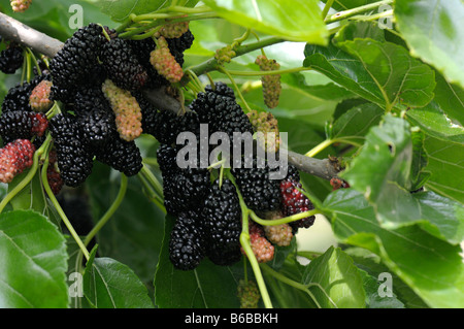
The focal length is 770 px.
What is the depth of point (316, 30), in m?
0.21
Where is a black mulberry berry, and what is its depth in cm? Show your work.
Position in the image: (223, 223)
Edges: (223, 179), (224, 264)
Size in the image = √((224 − 223)² + (264 − 179)²) = 85 px
Physical size ≈ 2.8 cm
Distance from the camera = focal length × physical size / size in the image = 770 × 2.8 / 85 = 25.4 cm
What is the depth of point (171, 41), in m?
0.27
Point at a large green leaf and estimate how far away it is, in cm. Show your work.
Position in the image: (374, 71)
Edges: (305, 51), (433, 89)
Size in the image = √((433 − 305)² + (89 − 51)²) = 134 px
Physical size ≈ 4.6 cm
Distance from the camera = focal length × physical size / size in the image = 770 × 4.6 / 134 = 26.4 cm
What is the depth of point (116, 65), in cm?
26.0
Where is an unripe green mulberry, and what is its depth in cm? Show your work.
Position in the image: (124, 110)
Edges: (109, 79), (136, 137)
Size in the image = √((136 − 109)² + (137 − 79)²) = 64 px
Physical size ≈ 2.2 cm
Distance from the camera = focal length × physical size / size in the image = 770 × 2.2 / 64 = 26.5 cm
